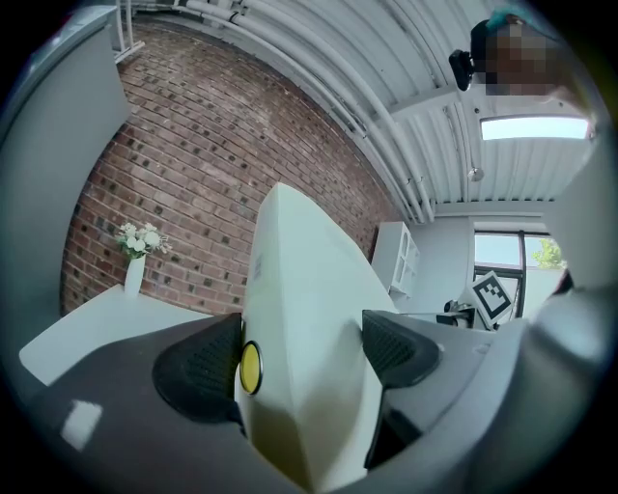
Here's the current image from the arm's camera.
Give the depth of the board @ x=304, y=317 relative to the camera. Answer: 2.9 inches
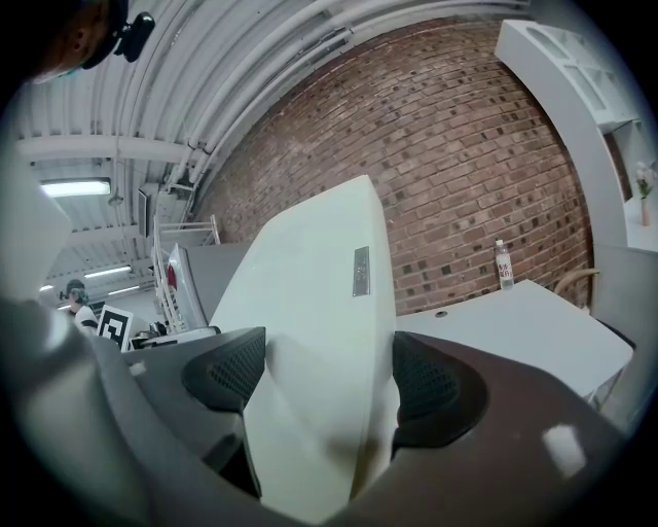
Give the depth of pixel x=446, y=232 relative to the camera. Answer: 24.2 inches
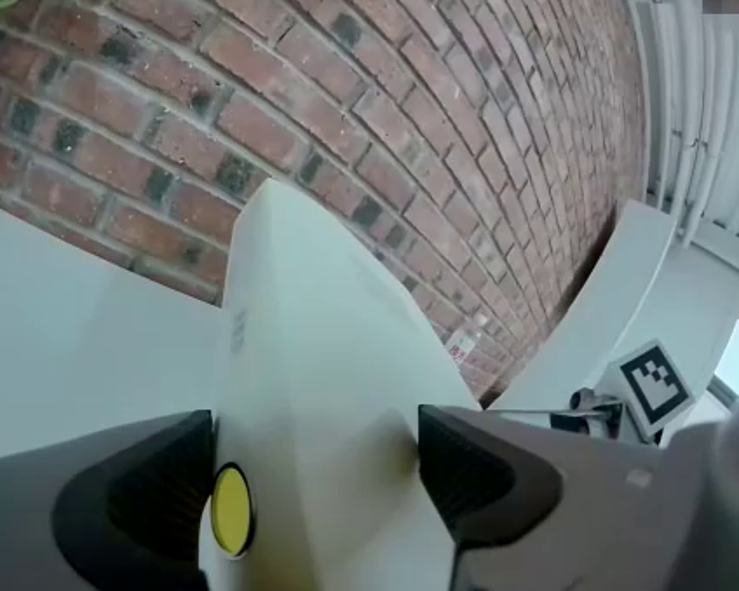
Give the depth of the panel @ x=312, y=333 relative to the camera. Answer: 4.0 inches
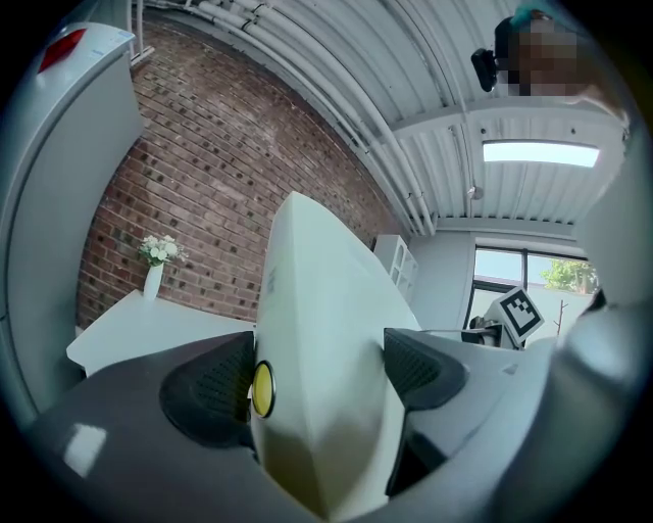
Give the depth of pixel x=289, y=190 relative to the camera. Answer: 40.7 inches
